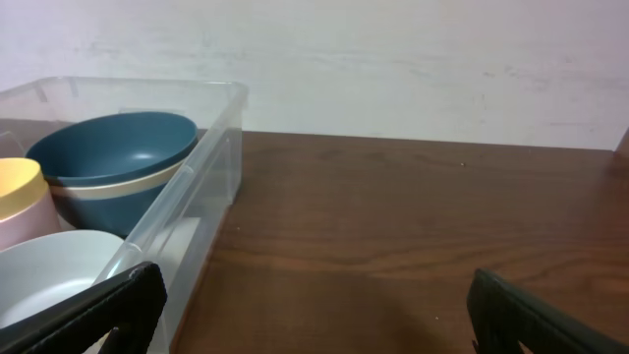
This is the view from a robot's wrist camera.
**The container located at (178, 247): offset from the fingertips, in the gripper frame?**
3.9 in left / 2.9 in down / 4.7 in forward.

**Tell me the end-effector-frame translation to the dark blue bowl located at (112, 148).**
9.8 in left / 2.4 in down / 11.7 in forward.

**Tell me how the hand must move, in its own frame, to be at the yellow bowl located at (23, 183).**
8.7 in left / 1.4 in down / 5.7 in forward.

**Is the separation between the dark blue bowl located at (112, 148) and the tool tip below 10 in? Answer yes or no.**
No.

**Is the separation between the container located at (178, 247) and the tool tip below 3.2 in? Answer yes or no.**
No.

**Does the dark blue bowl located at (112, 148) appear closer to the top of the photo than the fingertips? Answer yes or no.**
Yes.

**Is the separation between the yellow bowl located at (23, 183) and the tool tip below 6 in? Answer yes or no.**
No.

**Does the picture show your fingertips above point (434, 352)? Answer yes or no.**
Yes.

